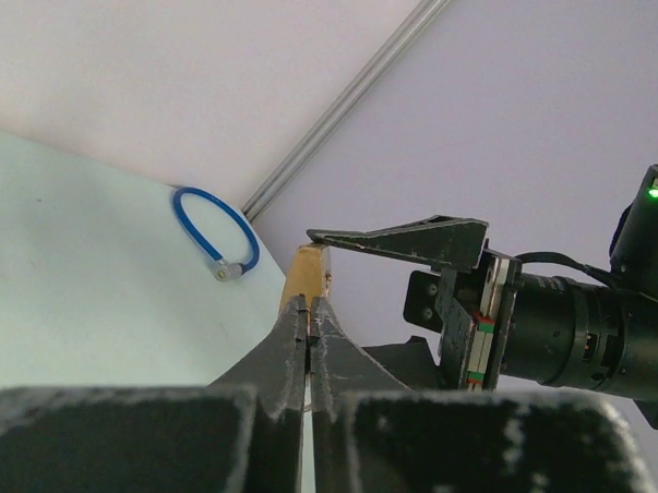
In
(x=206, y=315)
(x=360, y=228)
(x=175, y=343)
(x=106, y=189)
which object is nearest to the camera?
(x=175, y=343)

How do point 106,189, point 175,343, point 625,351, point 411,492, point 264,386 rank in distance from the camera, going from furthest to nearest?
1. point 106,189
2. point 175,343
3. point 625,351
4. point 264,386
5. point 411,492

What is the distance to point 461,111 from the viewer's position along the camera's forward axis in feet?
2.689

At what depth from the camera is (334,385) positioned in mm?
81

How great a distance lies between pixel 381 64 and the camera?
2.932 ft

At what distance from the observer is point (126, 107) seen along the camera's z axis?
0.670 m

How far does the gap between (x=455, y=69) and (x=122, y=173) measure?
0.592 m

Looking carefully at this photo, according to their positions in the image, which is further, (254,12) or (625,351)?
(254,12)

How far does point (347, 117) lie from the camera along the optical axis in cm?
93.2

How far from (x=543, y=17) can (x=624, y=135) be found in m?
0.241

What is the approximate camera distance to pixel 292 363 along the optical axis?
9.2 centimetres

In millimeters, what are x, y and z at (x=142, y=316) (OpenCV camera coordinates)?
(-210, 79, 519)

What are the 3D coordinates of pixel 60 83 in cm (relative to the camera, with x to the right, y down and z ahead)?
(-34.5, -21.0, 59.2)

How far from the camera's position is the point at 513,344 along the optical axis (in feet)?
0.757

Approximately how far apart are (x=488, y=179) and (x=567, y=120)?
0.144 meters

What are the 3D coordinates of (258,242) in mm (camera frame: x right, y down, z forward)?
(-139, -7, 913)

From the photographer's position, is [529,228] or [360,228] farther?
[360,228]

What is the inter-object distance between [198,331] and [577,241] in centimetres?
55.4

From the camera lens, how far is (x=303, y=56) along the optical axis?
0.798 metres

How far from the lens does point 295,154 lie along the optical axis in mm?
953

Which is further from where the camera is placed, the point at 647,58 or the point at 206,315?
the point at 647,58

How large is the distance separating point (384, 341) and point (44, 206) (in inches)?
21.82
